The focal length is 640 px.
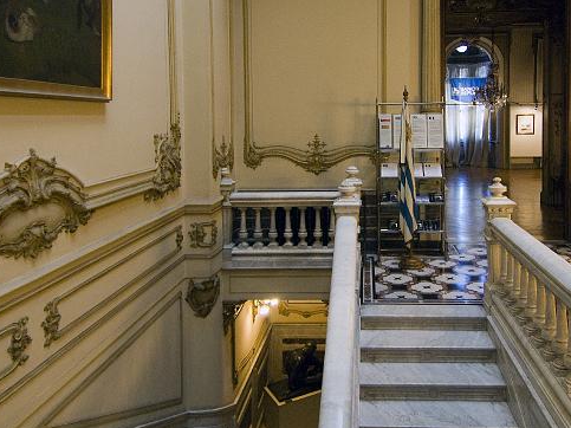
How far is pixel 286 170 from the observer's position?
303 inches

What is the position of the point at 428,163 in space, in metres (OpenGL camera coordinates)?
(1.66, 0.58, -7.30)

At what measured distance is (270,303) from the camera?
9.38 meters

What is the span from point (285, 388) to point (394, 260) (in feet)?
9.40

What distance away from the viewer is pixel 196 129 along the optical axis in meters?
6.12

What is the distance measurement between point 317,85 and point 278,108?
1.76ft

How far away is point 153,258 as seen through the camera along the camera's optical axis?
535cm

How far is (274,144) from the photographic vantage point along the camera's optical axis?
7691 millimetres

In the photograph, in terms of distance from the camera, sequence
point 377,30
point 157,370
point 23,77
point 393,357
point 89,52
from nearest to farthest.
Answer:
point 23,77 < point 89,52 < point 393,357 < point 157,370 < point 377,30

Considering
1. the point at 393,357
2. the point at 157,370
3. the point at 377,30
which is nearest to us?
the point at 393,357

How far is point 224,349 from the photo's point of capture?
655 cm

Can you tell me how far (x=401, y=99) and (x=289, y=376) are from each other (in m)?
4.27

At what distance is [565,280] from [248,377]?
5.23 m

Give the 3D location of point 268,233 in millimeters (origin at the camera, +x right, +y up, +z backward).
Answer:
(-168, -204, -6750)

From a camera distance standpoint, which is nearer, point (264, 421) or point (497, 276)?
point (497, 276)

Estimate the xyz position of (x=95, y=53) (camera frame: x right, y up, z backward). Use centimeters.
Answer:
(-119, 101, -408)

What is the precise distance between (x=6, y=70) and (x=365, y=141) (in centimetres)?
500

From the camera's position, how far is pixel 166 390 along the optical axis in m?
5.83

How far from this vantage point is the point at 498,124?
18.3 m

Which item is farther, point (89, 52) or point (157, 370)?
point (157, 370)

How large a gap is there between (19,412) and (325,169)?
16.0ft

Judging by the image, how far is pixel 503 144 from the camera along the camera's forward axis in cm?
1786
